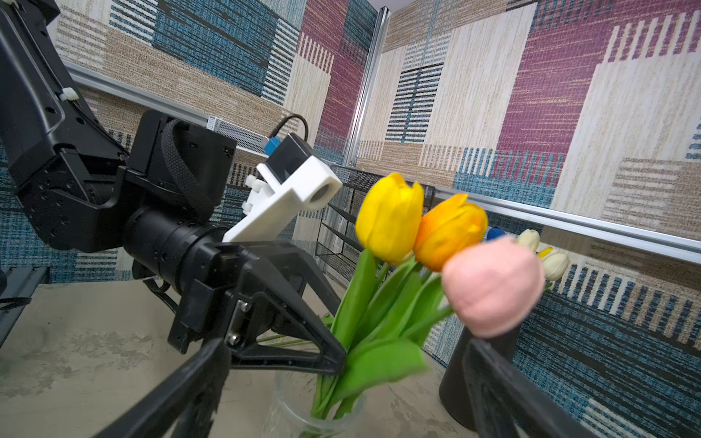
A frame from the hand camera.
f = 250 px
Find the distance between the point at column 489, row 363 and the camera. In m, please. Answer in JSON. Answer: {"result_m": 0.079}
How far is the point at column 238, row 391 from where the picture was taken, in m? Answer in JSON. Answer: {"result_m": 0.380}
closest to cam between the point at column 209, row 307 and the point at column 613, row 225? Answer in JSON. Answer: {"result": "point at column 209, row 307"}
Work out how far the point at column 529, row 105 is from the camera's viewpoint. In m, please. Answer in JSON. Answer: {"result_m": 0.542}
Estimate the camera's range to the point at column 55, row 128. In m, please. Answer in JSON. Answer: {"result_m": 0.209}
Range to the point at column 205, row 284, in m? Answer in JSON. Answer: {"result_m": 0.157}
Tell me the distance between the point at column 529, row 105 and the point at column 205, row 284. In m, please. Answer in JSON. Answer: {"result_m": 0.681}
